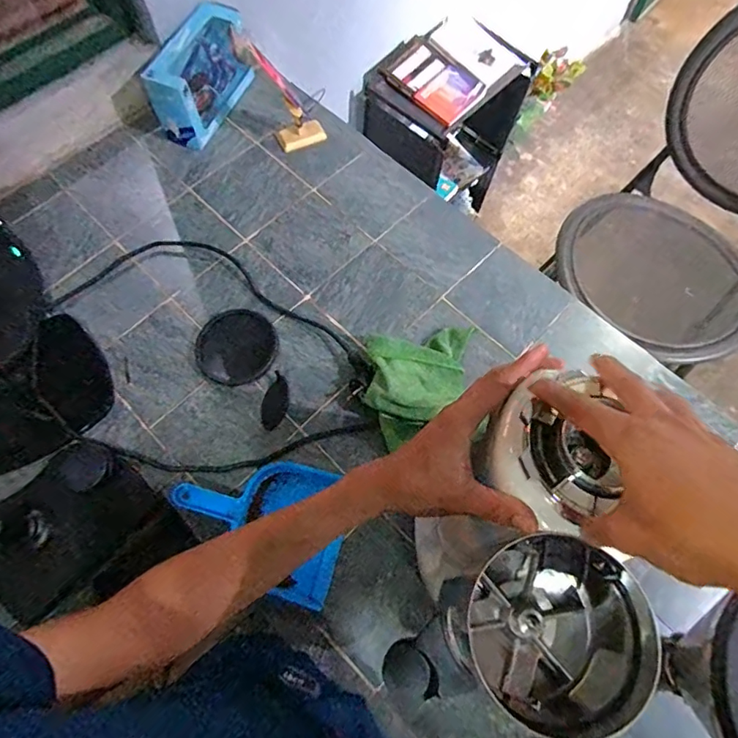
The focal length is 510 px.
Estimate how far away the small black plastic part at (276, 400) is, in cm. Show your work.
Opposite edges: (285, 377), (263, 428)
True span ≈ 7.9 cm
Span in the image = √((285 - 263)² + (428 - 377)²) = 56 px
Distance from the camera = focal length × true span / span in the image = 510 × 7.9 / 56 = 71.9 cm
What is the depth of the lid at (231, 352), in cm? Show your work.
Opposite edges: (194, 347), (278, 347)
True span ≈ 12.4 cm
Span in the image = 278 - 194 = 84 px
Distance from the camera = focal length × true span / span in the image = 510 × 12.4 / 84 = 75.3 cm
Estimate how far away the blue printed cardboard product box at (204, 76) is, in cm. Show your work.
Opposite edges: (241, 20), (157, 120)
True span ≈ 22.8 cm
Span in the image = √((241 - 157)² + (120 - 20)²) = 131 px
Distance from the camera = focal length × true span / span in the image = 510 × 22.8 / 131 = 88.8 cm
